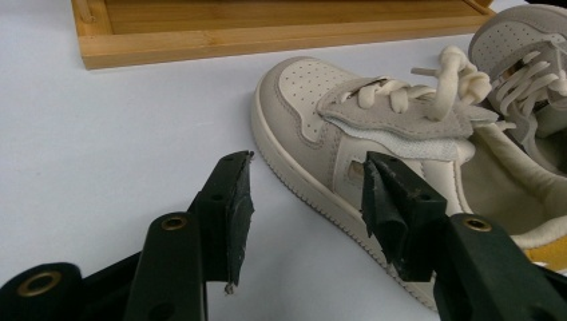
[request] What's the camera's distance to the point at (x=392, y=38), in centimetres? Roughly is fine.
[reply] 28
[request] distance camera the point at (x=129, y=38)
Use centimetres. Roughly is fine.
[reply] 19
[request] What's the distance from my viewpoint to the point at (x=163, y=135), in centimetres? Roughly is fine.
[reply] 16
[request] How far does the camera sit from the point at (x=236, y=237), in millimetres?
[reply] 80
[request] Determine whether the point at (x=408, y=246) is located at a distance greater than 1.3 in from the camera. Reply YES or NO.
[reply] YES
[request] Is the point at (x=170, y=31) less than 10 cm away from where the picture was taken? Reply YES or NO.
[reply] NO
